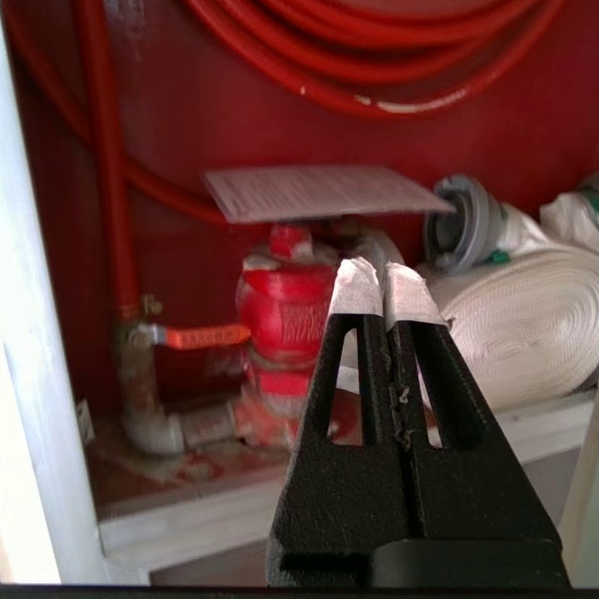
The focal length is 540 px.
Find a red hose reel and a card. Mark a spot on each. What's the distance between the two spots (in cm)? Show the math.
Red hose reel: at (374, 72), depth ≈ 49.4 cm
Card: at (319, 190), depth ≈ 47.9 cm
Difference across the image ≈ 12.3 cm
Depth difference = 49.4 - 47.9 = 1.5 cm
Straight-line distance = √(difference across the image² + depth difference²) = √(12.3² + 1.5²) = 12.4 cm
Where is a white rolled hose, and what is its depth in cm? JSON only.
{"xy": [532, 320], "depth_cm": 64.1}
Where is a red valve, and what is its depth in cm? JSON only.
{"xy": [287, 308], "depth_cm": 50.2}
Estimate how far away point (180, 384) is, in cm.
62.5
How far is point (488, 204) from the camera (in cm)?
57.6
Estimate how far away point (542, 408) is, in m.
0.662
